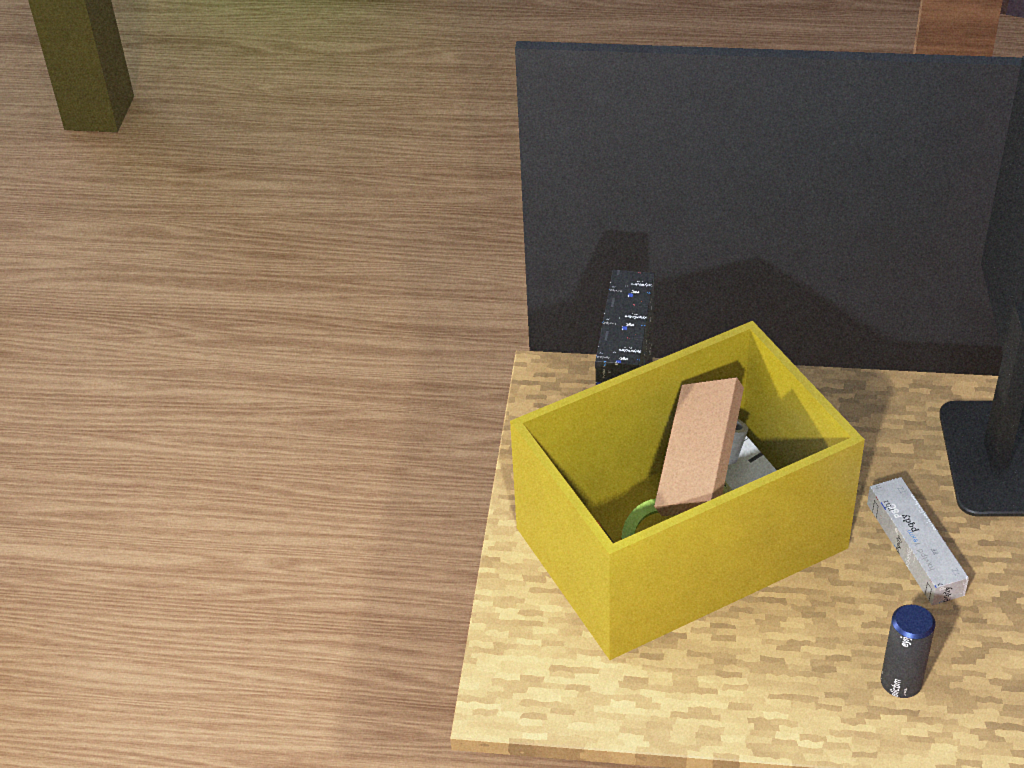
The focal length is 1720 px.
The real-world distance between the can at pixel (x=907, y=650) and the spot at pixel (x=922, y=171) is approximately 2.7 feet.
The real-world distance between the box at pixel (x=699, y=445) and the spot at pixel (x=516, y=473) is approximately 0.8 feet.
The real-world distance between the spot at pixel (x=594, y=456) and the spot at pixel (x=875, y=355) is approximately 2.4 feet.
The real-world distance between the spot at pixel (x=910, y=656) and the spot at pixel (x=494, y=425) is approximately 5.9 feet.
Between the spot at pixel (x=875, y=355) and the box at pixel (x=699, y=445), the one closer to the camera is the box at pixel (x=699, y=445).
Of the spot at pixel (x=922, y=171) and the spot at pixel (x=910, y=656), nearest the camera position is the spot at pixel (x=910, y=656).
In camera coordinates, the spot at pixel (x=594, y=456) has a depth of 7.8 feet.
